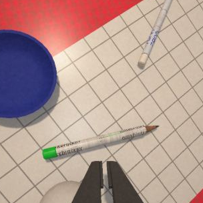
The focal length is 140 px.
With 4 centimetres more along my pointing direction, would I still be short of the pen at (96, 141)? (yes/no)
no

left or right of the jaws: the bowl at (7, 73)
Pretty sure it's left.

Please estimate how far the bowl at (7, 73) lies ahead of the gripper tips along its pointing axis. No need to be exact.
About 2 inches along the axis.

